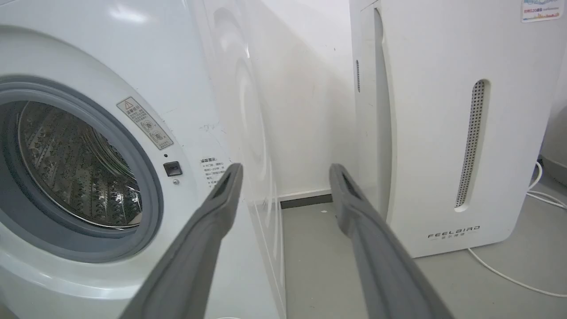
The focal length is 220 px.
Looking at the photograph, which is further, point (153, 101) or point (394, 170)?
point (394, 170)

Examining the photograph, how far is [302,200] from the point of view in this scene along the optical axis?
957 millimetres

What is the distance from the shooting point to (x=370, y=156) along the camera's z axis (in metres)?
0.573

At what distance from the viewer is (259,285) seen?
405mm

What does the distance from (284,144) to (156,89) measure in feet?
2.001

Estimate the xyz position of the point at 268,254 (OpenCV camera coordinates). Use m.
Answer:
(-0.028, 0.189, 0.424)

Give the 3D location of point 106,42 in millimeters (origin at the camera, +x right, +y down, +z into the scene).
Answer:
(-199, -131, 240)

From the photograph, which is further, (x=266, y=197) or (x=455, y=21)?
(x=266, y=197)

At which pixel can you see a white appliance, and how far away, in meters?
(425,133), 0.444 meters

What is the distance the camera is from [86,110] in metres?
0.286

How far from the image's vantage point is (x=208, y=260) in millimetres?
70

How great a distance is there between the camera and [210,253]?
0.073 m

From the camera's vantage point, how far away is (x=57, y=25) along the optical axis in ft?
0.759

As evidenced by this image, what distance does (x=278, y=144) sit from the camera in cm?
84.8

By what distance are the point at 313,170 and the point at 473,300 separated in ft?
1.953

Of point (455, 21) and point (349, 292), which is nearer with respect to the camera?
point (455, 21)

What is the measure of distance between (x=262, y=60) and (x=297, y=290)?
2.351 feet

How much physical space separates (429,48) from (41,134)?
2.960ft
